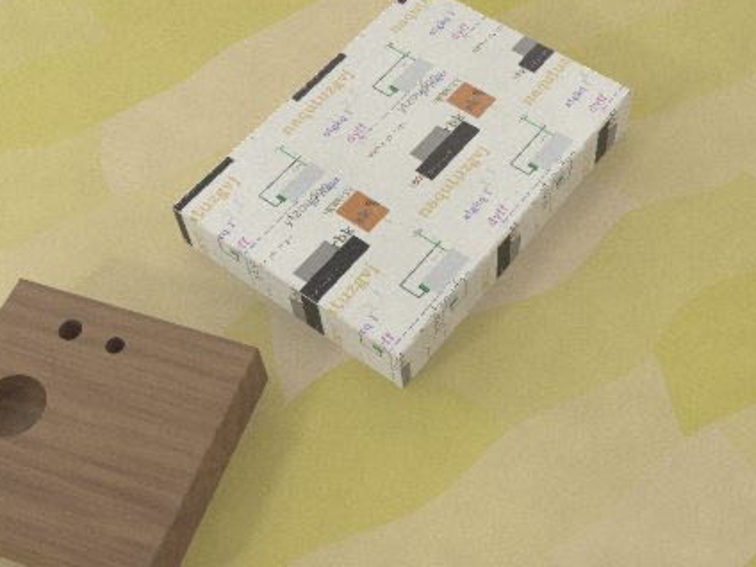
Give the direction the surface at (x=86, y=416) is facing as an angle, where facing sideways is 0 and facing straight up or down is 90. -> about 90 degrees
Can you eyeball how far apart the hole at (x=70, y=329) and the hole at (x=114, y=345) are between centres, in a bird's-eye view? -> about 1.6 cm
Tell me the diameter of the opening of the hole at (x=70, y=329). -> about 0.8 cm
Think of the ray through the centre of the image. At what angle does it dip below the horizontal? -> about 57 degrees
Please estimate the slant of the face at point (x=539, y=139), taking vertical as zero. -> about 90 degrees
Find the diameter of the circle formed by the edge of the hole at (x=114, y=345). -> about 0.6 cm
